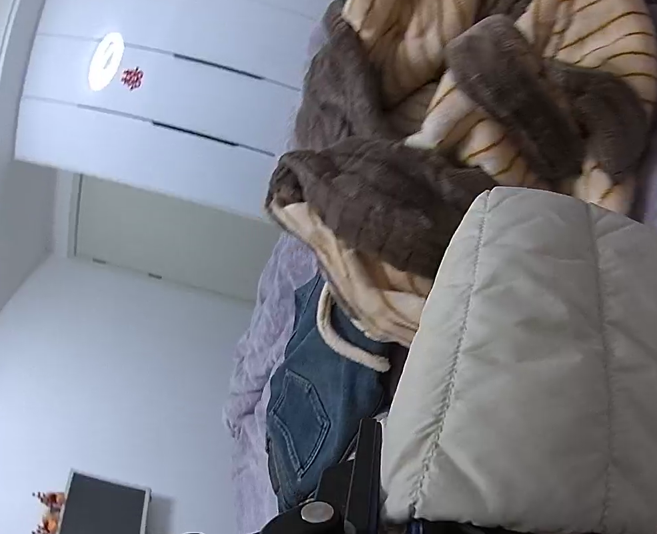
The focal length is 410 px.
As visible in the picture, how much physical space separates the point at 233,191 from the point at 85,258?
1.561m

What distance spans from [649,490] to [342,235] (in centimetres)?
28.0

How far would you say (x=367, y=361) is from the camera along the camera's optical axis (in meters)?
0.444

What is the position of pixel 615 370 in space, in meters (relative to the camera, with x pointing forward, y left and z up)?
(0.076, -0.066, -0.022)

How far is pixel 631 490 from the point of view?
0.201ft

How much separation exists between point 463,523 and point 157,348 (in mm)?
2780

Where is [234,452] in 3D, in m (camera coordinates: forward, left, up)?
(1.166, 0.310, -0.563)

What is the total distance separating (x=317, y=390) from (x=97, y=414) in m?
2.010

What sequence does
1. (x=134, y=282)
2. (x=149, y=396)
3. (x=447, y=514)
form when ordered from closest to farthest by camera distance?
(x=447, y=514) → (x=149, y=396) → (x=134, y=282)

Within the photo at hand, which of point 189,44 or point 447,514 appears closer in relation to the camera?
point 447,514

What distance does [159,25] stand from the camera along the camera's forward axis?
173.4 cm

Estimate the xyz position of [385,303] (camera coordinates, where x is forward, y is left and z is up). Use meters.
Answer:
(0.302, -0.042, -0.027)

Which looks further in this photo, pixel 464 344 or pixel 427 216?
pixel 427 216

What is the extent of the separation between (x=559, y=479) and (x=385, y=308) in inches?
9.41

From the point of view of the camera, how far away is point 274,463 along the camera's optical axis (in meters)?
0.624

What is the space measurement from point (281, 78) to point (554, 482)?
2.140 meters

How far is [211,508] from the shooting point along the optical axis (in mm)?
1802

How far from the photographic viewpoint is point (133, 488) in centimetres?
166.4

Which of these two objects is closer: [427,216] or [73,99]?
[427,216]

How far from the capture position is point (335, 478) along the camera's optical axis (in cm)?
8.4

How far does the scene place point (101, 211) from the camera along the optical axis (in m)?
2.639

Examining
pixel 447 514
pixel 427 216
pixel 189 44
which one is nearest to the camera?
pixel 447 514

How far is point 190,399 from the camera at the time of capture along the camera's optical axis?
7.673 feet
